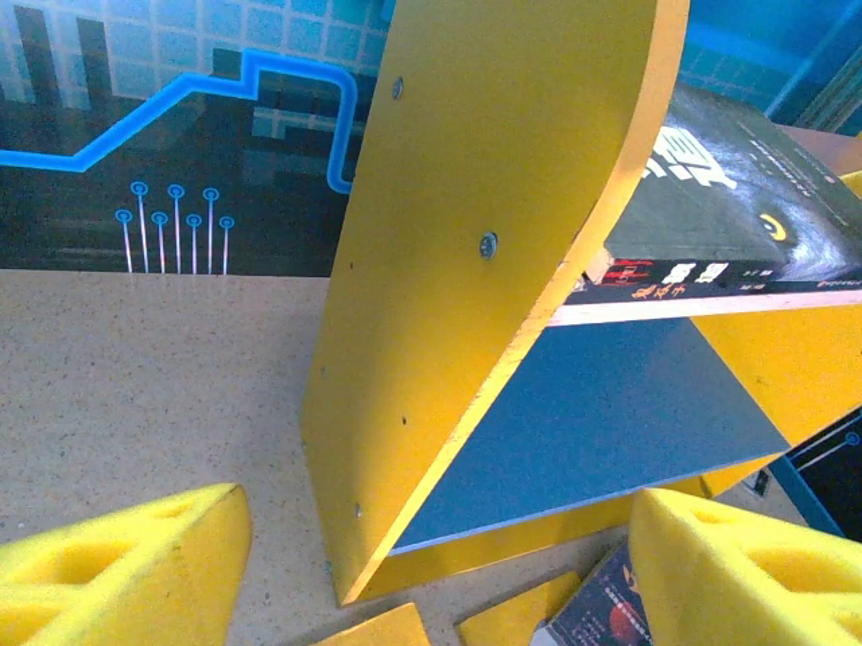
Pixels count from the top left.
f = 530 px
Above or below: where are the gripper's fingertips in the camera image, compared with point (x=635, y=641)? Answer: above
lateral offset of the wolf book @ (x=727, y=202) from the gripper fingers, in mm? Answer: right: 130mm
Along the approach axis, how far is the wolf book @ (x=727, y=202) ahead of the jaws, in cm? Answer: 16.9cm
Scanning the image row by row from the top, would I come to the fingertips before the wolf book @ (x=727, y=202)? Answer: no
